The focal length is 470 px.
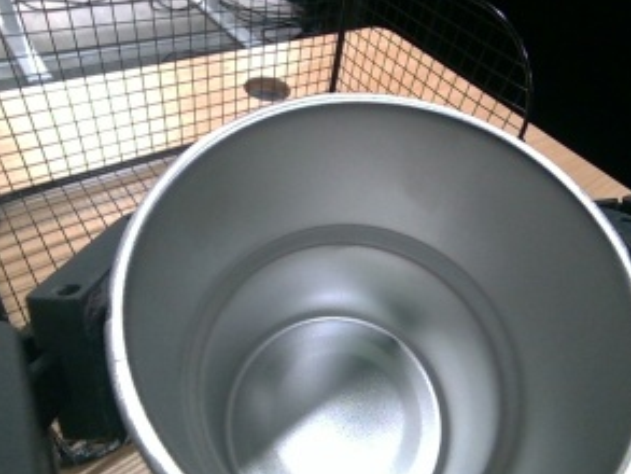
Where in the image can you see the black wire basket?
[104, 115]

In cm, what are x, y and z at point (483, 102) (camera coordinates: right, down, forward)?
(20.1, -16.1, 54.5)

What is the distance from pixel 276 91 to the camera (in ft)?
1.627

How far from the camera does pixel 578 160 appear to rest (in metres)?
0.488

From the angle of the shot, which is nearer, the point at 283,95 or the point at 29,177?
the point at 29,177

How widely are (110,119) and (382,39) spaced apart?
0.371 metres

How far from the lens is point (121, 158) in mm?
381

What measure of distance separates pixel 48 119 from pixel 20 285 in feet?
0.579

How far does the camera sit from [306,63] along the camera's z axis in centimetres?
54.3

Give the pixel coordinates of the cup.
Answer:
[373, 300]

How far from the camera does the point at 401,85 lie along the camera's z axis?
0.543 meters

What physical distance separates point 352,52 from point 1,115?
376 millimetres

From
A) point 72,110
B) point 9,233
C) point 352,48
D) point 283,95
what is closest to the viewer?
point 9,233

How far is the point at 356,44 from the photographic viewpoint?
595 millimetres

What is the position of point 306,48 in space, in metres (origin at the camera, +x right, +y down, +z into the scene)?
(-0.010, -0.230, 0.570)

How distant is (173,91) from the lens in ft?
1.537

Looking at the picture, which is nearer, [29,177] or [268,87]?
[29,177]

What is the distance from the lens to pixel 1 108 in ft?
1.348

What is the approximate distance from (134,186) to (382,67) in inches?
13.16
